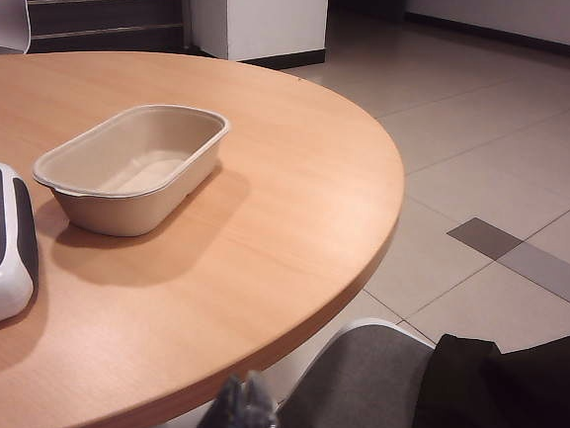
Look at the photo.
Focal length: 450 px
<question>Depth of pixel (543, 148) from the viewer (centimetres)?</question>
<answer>238.8 centimetres</answer>
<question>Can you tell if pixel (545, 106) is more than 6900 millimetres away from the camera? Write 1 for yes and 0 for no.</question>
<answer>0</answer>
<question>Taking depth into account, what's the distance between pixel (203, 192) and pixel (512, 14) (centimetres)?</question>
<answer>451.1 centimetres</answer>
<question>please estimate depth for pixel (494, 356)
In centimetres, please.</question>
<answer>55.4 centimetres</answer>
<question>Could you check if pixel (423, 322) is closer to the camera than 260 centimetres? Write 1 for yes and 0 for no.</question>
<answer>1</answer>
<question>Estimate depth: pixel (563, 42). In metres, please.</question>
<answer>3.794 metres</answer>
